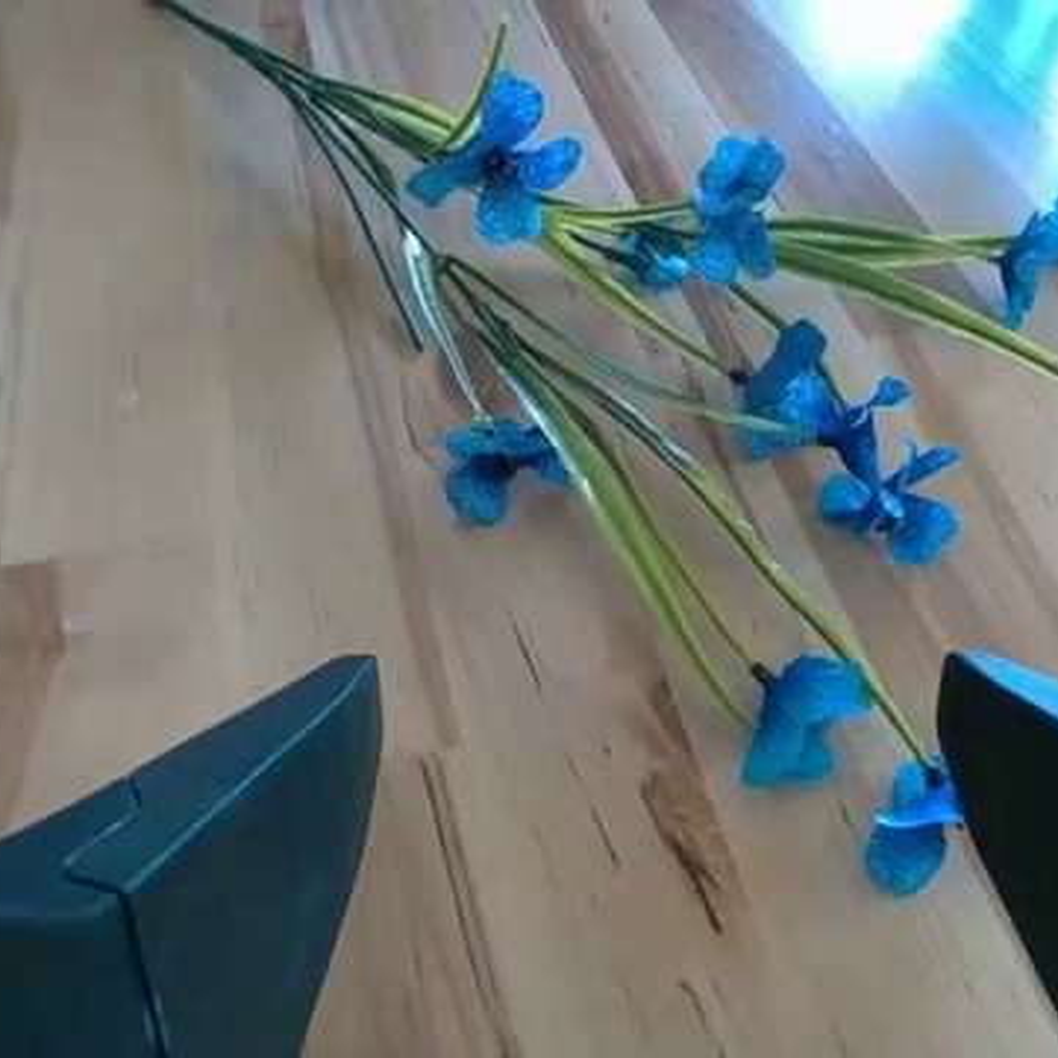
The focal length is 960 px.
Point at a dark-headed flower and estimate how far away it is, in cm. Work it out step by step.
Position in the image: (495, 451)
Edge pixels: (444, 493), (544, 438)
Size in pixels = sqrt((544 - 444)**2 + (493 - 438)**2) = 114 px
Physical size ~ 2.8 cm
Distance from the camera = focal length * physical size / size in pixels = 960 * 2.8 / 114 = 23.6 cm
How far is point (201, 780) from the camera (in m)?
0.073
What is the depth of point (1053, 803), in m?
0.084
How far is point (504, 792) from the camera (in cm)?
18.2
